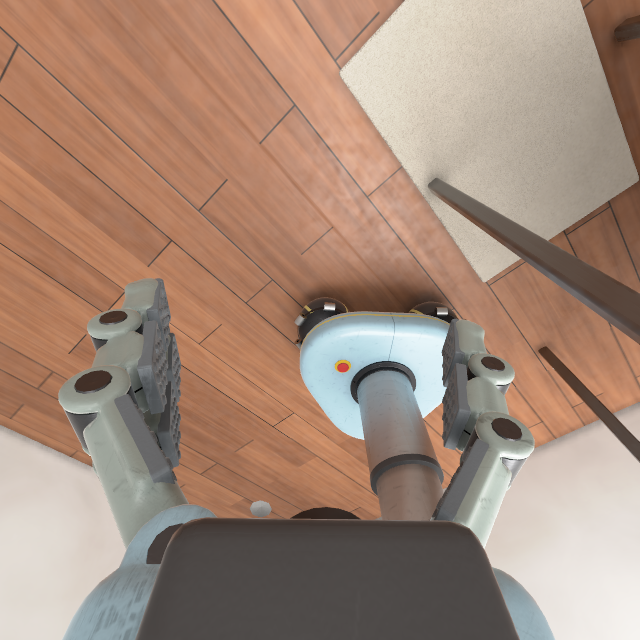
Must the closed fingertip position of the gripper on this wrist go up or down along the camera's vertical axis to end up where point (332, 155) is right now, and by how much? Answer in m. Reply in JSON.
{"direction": "up", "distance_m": 0.447}

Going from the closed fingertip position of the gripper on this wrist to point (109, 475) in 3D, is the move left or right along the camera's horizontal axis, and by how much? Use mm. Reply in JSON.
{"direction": "left", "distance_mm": 39}

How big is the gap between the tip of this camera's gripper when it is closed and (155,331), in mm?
64

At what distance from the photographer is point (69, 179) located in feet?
2.994

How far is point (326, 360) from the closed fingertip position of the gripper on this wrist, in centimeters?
80.5

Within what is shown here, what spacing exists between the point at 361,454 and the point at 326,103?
1.428 m

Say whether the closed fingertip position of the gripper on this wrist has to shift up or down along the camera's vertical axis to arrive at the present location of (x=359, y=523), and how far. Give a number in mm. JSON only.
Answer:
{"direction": "down", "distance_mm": 16}

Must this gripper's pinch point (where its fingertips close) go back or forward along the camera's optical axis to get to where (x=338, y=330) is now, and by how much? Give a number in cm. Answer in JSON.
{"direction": "forward", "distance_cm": 75.1}

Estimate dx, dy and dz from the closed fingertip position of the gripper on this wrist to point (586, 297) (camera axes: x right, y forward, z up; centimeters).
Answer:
(31.7, 24.5, 3.1)

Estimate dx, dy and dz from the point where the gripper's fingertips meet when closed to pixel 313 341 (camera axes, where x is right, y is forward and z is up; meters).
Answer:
(-0.015, 0.776, -0.055)

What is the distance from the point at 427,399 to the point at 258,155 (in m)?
0.864

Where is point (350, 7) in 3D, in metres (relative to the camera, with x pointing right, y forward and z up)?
(0.067, 0.734, 0.691)

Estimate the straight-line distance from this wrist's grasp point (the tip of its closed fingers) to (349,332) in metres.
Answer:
0.755

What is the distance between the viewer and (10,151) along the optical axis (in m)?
0.873

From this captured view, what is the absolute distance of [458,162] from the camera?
2.936ft

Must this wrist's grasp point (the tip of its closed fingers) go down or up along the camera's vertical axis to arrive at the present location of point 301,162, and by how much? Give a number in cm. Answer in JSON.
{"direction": "up", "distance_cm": 43.2}

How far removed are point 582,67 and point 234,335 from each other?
1215 mm

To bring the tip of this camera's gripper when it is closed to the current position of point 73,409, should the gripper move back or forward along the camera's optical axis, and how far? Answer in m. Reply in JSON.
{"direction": "back", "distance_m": 0.071}

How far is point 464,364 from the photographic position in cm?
12.5

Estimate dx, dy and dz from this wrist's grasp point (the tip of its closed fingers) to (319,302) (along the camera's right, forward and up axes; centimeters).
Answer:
(0.2, 88.4, 5.9)
